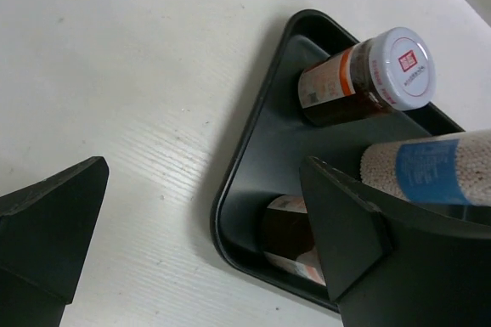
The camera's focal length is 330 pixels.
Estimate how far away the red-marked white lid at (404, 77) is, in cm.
23.3
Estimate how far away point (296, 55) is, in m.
0.318
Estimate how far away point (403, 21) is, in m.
0.403
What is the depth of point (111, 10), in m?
0.247
